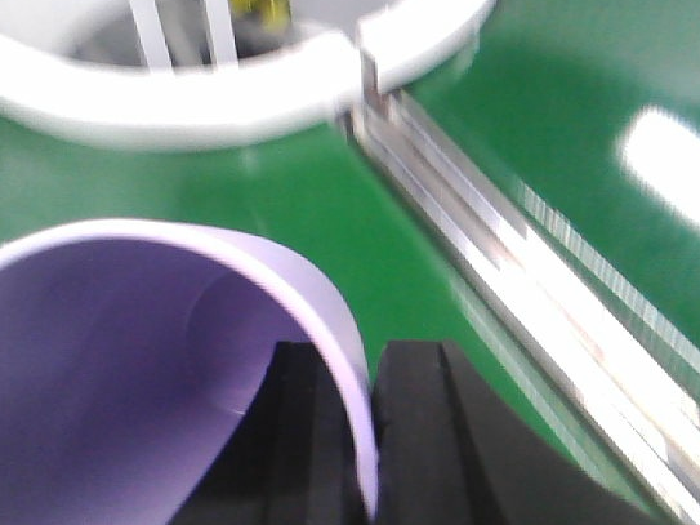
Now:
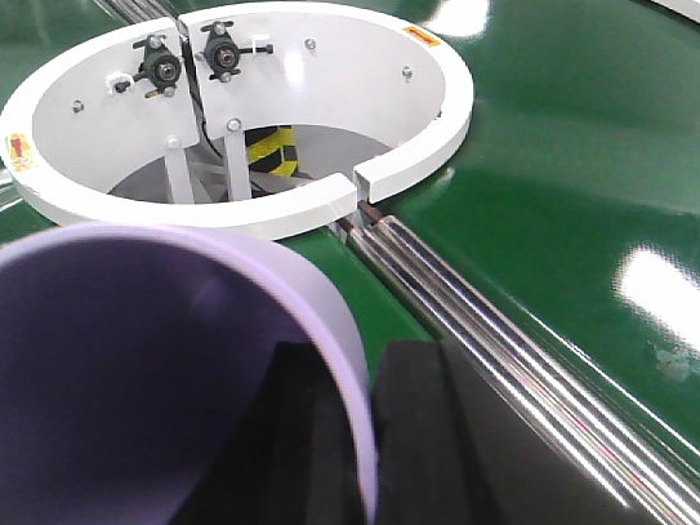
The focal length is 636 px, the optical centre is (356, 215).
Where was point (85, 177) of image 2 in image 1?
[29, 30]
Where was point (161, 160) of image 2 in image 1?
[125, 2]
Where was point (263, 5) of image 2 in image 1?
out of view
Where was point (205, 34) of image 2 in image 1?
out of view
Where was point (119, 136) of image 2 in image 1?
out of view
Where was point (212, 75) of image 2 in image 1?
out of view
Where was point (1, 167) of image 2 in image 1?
out of view
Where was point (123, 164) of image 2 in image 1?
[78, 12]
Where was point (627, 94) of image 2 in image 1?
out of view
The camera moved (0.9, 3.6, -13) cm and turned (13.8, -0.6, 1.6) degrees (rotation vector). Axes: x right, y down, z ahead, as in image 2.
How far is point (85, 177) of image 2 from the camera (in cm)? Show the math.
In image 1: (29, 30)
Lens distortion: small
With the camera's turn undone = (29, 30) rotated by (-13.8, 0.6, -1.6) degrees = (47, 197)
Shift in x = 47 - 85 = -38 px
Pixels from centre = 47 - 356 = -309 px
Depth = (focal length * move right - pixels from centre * move ahead) / shift = (636 * 0.9 - (-309) * (-13)) / (-38) = (572.4 - 4017) / (-38) = -3444.6 / (-38) = 90.6 cm
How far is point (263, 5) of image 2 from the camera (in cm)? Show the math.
In image 1: out of view, so can't triangulate
Estimated depth ≈ 111.4 cm
